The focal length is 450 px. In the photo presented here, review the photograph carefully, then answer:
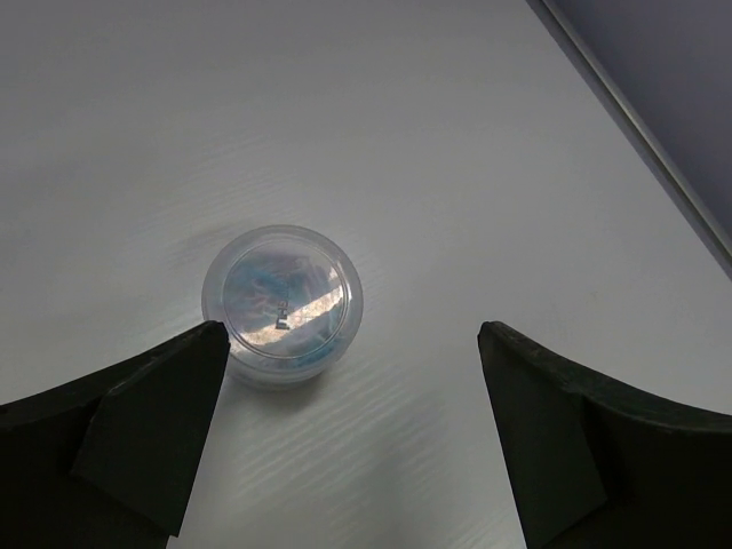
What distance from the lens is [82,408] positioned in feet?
0.25

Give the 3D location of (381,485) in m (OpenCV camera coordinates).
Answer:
(0.005, 0.089, 0.194)

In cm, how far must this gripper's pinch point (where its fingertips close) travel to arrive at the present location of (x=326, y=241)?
3.7

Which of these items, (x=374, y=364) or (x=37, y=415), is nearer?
(x=37, y=415)

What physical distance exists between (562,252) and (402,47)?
16.2cm

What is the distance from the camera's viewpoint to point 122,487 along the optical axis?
0.288ft

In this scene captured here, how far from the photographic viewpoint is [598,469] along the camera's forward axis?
0.07m

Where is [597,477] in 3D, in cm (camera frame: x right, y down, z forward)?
(3.8, 3.2, 7.3)

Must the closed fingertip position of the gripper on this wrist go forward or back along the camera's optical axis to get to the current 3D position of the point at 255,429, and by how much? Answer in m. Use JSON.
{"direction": "forward", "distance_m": 0.039}

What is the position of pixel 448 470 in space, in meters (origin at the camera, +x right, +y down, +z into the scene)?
(0.037, 0.087, 0.204)

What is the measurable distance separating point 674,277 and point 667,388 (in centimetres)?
7.3

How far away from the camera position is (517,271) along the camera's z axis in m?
0.25

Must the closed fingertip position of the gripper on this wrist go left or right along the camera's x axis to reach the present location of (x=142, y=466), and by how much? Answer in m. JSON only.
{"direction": "left", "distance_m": 0.043}

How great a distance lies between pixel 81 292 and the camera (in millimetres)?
188

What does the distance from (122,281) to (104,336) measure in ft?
0.08

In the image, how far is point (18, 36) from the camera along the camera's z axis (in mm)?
219

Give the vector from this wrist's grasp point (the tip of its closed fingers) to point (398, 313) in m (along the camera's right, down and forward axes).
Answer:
(0.020, 0.000, 0.073)

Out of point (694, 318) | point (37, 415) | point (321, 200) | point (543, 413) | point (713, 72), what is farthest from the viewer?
point (713, 72)

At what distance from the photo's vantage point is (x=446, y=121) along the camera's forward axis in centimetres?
27.1

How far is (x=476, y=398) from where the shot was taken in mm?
219

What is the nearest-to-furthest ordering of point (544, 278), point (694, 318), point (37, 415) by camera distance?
point (37, 415), point (544, 278), point (694, 318)

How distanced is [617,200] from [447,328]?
0.15 metres

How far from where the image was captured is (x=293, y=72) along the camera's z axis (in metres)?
0.25

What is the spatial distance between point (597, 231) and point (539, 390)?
212mm

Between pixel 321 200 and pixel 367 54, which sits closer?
pixel 321 200

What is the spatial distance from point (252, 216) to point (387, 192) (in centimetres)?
7.3

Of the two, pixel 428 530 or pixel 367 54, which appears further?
pixel 367 54
